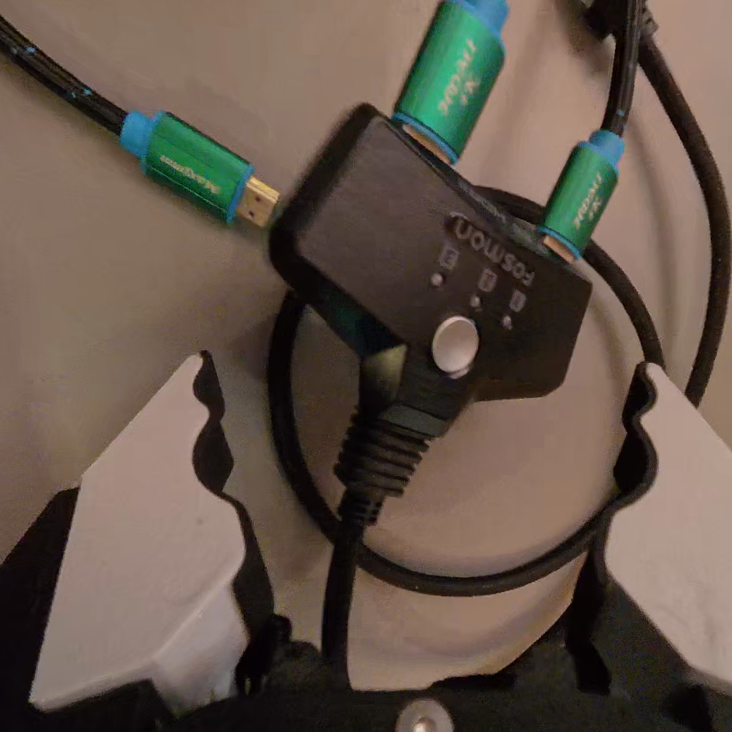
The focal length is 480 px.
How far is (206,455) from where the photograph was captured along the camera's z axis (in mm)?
98

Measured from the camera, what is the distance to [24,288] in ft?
0.499

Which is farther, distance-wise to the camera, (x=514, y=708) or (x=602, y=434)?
(x=602, y=434)

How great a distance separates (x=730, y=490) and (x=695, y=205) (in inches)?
6.80

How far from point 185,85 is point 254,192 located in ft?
0.125

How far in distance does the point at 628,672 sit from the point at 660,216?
19.3 cm

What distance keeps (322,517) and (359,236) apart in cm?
10.3

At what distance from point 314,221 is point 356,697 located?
8.3cm

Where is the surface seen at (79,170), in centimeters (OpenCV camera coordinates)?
(-8.0, -5.5, 15.3)

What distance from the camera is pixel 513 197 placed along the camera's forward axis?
174 millimetres

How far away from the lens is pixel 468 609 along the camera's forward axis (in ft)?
0.626

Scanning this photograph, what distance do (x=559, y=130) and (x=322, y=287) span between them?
13.4cm

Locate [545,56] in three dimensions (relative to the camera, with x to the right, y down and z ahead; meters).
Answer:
(0.067, -0.114, 0.180)

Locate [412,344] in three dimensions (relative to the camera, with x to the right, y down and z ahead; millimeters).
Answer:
(12, -5, 117)

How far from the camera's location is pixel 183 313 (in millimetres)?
161

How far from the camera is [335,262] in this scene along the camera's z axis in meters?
0.105

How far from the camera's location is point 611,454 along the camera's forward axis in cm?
20.0

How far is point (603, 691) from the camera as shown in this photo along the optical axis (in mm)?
182

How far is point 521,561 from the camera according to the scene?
0.638ft
